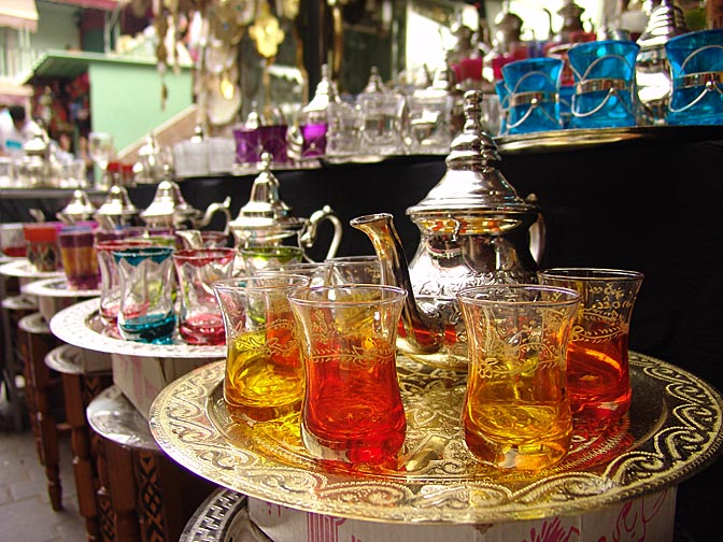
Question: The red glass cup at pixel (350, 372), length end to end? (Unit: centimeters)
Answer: ~9.7 centimeters

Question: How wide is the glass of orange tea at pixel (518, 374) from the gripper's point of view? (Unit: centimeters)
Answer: ~5.0 centimeters

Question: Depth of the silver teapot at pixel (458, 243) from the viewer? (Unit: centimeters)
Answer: ~55.7 centimeters

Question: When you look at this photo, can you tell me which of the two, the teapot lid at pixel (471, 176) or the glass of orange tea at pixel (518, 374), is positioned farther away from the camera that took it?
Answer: the teapot lid

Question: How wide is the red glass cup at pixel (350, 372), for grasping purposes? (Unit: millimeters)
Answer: ~49 millimeters

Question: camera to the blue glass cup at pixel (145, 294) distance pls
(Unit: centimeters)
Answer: ~73.9 centimeters

